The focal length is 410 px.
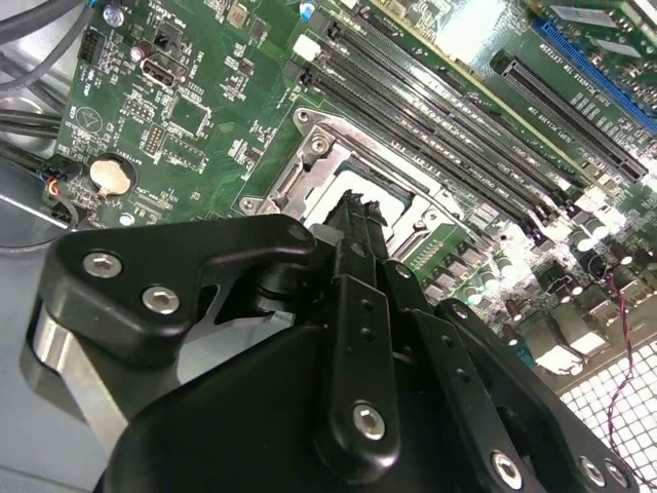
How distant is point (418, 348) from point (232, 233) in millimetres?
51

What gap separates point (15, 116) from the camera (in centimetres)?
20.2

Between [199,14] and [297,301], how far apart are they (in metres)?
0.130

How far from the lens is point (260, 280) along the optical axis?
0.106 meters

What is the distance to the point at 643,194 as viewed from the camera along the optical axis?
0.669 feet

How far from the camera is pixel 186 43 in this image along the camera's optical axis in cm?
17.2

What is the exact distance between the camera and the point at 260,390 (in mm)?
67

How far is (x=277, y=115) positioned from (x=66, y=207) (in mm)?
124

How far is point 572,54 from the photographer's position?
0.525 ft

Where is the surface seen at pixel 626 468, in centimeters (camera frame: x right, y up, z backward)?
(6.1, -4.5, -8.2)

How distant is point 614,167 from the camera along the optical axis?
185 millimetres

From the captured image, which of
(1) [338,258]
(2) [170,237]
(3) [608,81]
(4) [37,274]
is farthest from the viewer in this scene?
(4) [37,274]

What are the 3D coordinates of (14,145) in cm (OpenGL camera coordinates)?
(-16.8, 5.4, -21.7)

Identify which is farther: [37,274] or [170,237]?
[37,274]

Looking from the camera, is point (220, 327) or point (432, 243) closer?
point (220, 327)

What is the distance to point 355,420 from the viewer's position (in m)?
0.062

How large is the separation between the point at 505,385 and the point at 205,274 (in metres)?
0.074

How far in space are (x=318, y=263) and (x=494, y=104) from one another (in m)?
0.121

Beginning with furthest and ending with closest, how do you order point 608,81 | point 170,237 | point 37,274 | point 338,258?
point 37,274 > point 608,81 > point 338,258 > point 170,237

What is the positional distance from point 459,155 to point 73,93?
0.182 metres

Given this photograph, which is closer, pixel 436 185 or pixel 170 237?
pixel 170 237

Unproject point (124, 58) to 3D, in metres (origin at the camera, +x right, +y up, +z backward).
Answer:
(-0.088, 0.082, -0.176)

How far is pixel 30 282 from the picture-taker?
0.187 m
